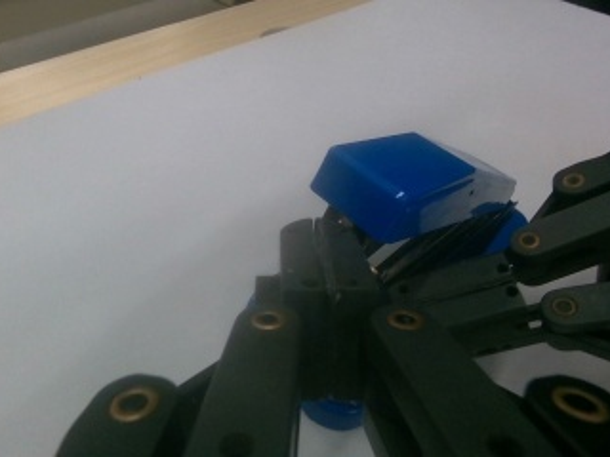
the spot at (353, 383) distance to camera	7.2 centimeters.
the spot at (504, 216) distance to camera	18.0 centimeters.
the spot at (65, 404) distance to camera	12.8 centimeters.
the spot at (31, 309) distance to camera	14.7 centimeters.
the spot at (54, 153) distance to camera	20.4 centimeters.
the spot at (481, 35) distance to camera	34.7 centimeters.
